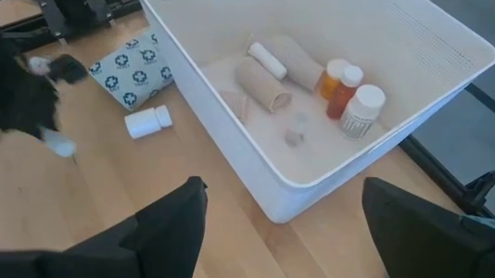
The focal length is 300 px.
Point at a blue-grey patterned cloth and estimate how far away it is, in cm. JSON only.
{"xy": [132, 72], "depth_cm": 53.4}
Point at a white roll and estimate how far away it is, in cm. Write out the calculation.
Pixel: (150, 120)
Opposite edges: (127, 128), (169, 114)
Apparent span = sqrt((169 - 127)^2 + (128 - 114)^2) = 44 px
Actual span ≈ 7.1 cm
Distance = focal length * actual span / apparent span = 300 * 7.1 / 44 = 48.4 cm
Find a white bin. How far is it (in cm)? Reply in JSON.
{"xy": [366, 21], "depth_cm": 46.5}
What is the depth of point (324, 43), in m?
0.565
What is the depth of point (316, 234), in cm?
44.5
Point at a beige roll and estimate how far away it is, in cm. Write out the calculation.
Pixel: (263, 87)
Opposite edges: (239, 65), (283, 106)
Apparent span = sqrt((283 - 239)^2 + (106 - 65)^2) = 60 px
Actual span ≈ 11.0 cm
Distance = focal length * actual span / apparent span = 300 * 11.0 / 60 = 55.0 cm
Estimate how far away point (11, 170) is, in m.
0.482
